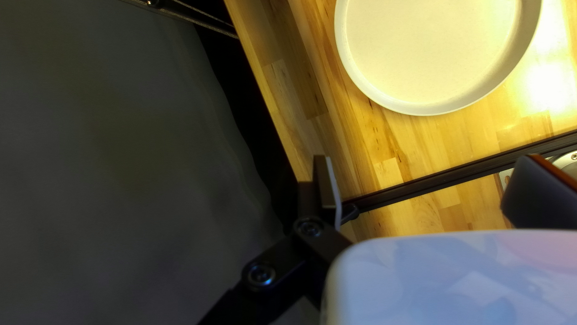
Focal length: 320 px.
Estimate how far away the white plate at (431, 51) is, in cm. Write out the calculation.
Real span: about 22.5 cm
Edges: (340, 57), (520, 57)
Span in the image = 520 - 340 = 180 px
Depth = focal length * real span / span in the image = 320 * 22.5 / 180 = 40.0 cm
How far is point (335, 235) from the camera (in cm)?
10.0
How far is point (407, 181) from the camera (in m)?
0.492
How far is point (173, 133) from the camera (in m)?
0.480
